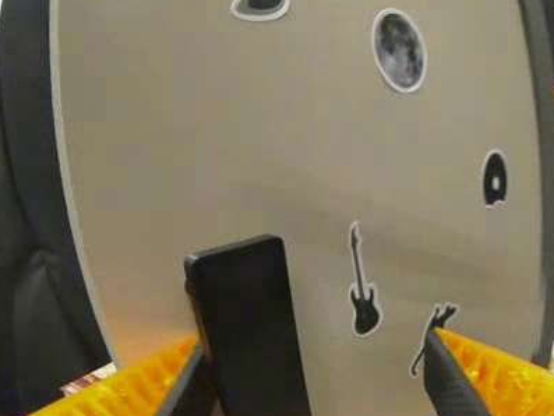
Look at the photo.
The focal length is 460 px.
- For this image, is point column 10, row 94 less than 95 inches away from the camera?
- Yes.
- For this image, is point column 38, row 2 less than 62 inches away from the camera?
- Yes.
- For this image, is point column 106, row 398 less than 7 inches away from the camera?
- Yes.
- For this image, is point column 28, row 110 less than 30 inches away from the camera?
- No.
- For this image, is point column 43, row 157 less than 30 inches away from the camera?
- No.
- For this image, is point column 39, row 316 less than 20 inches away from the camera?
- No.
